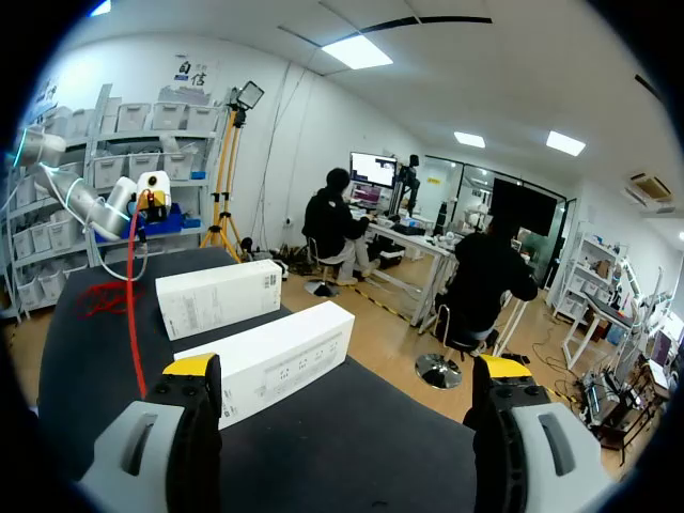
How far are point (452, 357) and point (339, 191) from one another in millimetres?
1692

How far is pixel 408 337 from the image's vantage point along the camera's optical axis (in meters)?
1.769

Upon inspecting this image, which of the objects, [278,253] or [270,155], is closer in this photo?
[270,155]

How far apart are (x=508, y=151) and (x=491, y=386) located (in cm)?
505.6

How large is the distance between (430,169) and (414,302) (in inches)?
174.32

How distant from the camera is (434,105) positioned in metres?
2.705

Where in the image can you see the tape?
(130, 310)

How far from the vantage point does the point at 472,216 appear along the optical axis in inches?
108.36

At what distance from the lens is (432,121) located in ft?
11.272

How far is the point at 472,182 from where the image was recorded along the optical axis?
478.6 cm

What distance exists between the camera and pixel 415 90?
2396 millimetres

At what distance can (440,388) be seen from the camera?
123.5cm

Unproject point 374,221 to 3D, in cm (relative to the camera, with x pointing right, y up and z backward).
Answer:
(25.8, 38.1, -214.3)

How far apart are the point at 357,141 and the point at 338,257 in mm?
2527

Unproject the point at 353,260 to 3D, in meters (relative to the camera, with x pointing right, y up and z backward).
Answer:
(0.056, 0.012, -2.356)

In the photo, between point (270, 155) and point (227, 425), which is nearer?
point (227, 425)

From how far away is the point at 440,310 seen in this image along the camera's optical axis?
3.927 ft

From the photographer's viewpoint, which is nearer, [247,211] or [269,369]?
[269,369]
